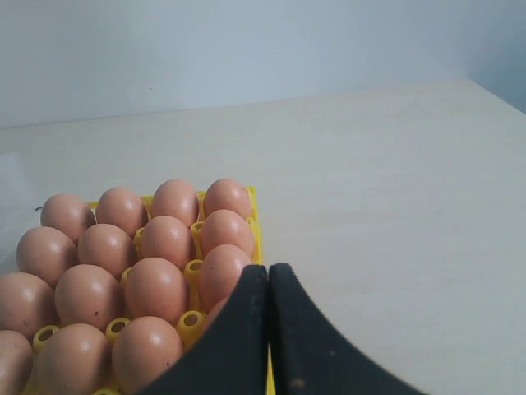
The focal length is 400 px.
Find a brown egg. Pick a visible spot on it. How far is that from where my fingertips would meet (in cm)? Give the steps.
Where the fingertips would meet: pixel (267, 295), depth ≈ 12.0 cm
Brown egg: pixel (46, 253), depth ≈ 30.6 cm
Forward = object depth - fingertip depth = 30.6 - 12.0 = 18.6 cm
Right of the fingertips ≈ -16.3 cm
Down from the fingertips ≈ 2.0 cm
Distance = sqrt(forward^2 + right^2 + down^2) = sqrt(18.6^2 + (-16.3)^2 + 2.0^2) = 24.8 cm
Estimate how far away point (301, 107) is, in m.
0.665
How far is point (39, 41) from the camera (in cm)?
61.3
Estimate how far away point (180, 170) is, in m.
0.526
